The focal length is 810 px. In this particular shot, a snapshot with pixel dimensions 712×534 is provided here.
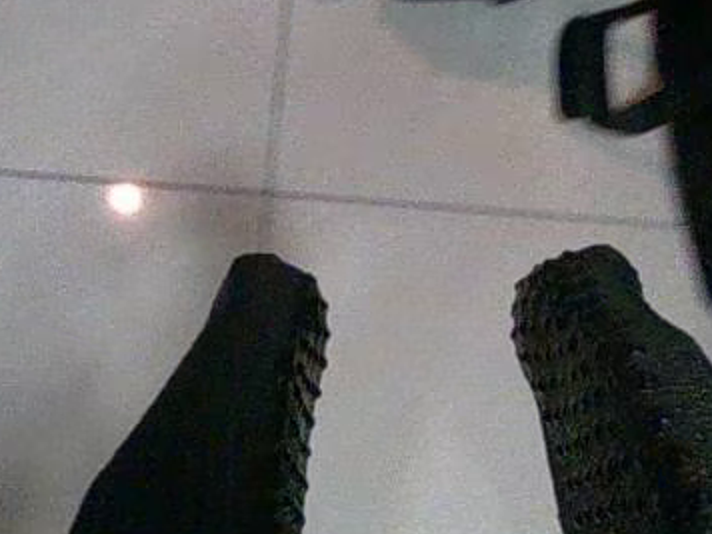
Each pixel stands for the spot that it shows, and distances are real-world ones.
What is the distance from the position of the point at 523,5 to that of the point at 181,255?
0.452 m

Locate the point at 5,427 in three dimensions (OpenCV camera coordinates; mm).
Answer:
(-289, 131, 681)

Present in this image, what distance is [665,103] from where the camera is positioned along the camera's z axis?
779mm

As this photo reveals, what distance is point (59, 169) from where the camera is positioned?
760mm

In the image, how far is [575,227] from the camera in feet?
2.544

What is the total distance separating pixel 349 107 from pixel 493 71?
0.157 metres

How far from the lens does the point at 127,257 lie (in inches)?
28.97

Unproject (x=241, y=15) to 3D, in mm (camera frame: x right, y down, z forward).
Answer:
(-119, -261, 832)

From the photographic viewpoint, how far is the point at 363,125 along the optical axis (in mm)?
798

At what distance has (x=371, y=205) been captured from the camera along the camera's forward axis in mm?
769

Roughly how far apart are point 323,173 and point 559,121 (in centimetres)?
24.7

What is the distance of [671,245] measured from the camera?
77.7 centimetres

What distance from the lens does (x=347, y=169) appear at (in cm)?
78.0

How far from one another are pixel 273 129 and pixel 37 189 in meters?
0.225

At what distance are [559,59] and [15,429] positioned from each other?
24.62 inches

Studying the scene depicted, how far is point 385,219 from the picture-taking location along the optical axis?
0.765 meters

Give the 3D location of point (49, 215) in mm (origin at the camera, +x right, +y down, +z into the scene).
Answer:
(-280, -48, 744)

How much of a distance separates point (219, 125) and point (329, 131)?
4.20 inches
